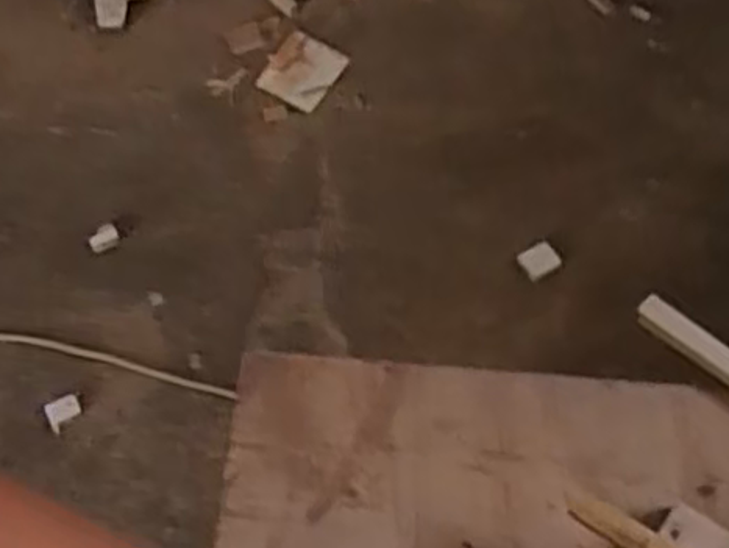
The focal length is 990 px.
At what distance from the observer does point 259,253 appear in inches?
67.42

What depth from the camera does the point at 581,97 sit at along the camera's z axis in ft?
6.140

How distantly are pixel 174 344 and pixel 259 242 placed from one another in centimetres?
23.9

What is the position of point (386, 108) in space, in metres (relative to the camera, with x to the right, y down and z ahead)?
(0.041, -0.306, 1.867)

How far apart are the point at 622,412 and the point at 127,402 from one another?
3.334ft

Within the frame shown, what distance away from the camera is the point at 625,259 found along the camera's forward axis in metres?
1.609

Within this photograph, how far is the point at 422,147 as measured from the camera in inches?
72.08

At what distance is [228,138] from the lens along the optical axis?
184.4cm

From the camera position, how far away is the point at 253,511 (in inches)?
27.91

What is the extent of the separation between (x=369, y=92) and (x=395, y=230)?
1.006 feet

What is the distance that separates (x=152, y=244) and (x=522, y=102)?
2.371ft

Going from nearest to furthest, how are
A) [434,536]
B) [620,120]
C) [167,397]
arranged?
[434,536] < [167,397] < [620,120]

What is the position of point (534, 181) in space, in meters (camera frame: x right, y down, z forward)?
(0.299, -0.160, 1.747)

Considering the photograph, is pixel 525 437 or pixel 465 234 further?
pixel 465 234

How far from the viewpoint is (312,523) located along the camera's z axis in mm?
702

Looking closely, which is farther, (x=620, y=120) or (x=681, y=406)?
(x=620, y=120)

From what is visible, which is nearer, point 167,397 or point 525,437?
point 525,437

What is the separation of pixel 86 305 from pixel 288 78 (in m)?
0.573

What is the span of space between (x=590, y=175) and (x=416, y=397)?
3.597ft

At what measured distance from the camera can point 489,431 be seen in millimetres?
738

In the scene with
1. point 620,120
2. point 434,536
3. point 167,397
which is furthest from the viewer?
point 620,120

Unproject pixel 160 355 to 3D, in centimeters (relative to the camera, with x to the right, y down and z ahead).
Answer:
(-33.3, 13.3, 160.4)

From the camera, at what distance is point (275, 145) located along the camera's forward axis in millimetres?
1837
